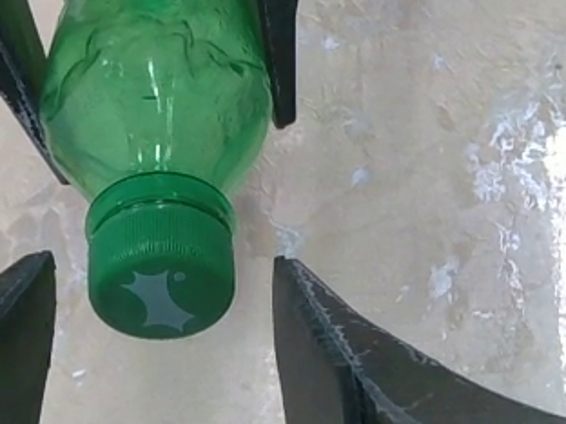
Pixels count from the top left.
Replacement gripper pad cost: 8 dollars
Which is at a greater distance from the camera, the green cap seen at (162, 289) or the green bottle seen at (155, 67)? the green bottle
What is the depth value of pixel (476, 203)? 32.6 centimeters
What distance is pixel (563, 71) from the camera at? 33.9 centimeters
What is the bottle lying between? It is between the dark fingers of the gripper.
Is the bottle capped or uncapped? capped
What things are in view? a green bottle with a cap, dark gripper fingers, a worn pale surface
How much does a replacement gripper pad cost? A replacement gripper pad costs 8 dollars.
